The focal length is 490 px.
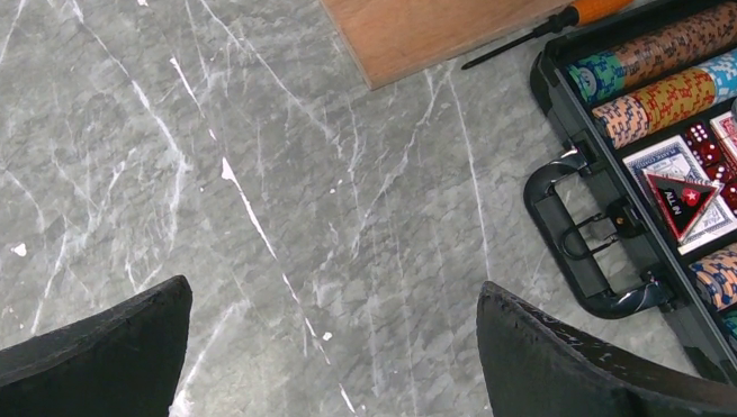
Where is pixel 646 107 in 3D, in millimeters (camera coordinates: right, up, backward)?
(232, 84, -414)

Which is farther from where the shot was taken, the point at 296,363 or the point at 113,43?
the point at 113,43

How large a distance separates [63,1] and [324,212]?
321 mm

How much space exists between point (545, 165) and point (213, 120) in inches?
11.38

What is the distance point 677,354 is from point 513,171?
0.20 meters

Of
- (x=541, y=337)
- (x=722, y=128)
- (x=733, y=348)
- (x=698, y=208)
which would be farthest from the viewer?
(x=722, y=128)

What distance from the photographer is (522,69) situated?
47.0cm

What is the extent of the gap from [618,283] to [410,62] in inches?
10.45

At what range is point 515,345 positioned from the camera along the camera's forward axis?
0.366ft

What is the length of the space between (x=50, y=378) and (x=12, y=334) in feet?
1.22

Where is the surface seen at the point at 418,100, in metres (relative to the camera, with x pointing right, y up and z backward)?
(0.045, 0.098, -0.451)

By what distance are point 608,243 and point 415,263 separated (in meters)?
0.16

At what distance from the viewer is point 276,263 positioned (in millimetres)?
396

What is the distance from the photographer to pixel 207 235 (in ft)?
1.31

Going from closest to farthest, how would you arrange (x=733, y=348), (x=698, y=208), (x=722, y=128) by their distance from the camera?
(x=733, y=348) → (x=698, y=208) → (x=722, y=128)

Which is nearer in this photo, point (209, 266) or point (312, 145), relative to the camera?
point (209, 266)

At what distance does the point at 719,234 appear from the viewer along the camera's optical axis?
0.41 meters

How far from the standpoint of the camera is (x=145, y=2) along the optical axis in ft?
1.50

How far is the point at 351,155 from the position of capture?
16.91 inches

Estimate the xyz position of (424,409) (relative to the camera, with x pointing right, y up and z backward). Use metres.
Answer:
(0.044, -0.157, -0.372)

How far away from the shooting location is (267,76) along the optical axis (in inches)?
17.55

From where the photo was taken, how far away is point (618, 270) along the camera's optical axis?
1.373 ft
